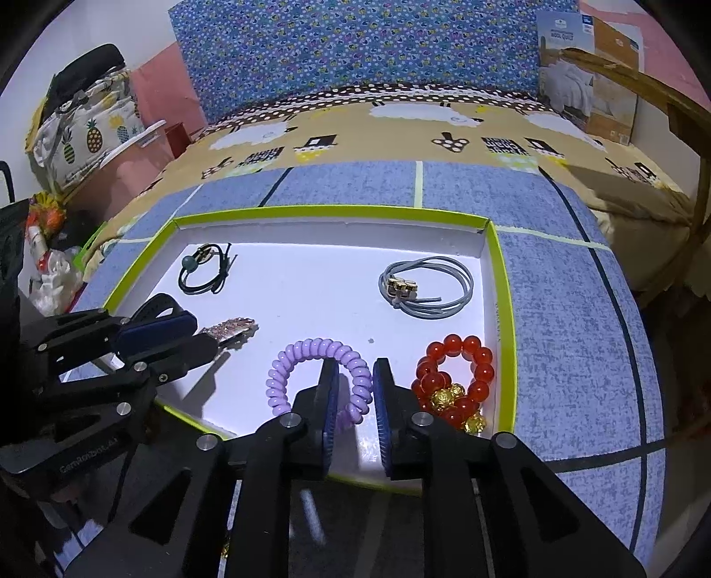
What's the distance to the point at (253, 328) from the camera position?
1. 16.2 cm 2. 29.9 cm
1
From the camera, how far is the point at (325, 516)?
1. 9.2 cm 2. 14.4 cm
1
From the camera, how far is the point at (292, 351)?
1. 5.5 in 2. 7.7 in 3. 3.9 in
1
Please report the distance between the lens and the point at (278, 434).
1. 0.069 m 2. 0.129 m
1
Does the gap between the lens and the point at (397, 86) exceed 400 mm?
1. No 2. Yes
2
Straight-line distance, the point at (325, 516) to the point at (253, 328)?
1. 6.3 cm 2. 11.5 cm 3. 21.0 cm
2
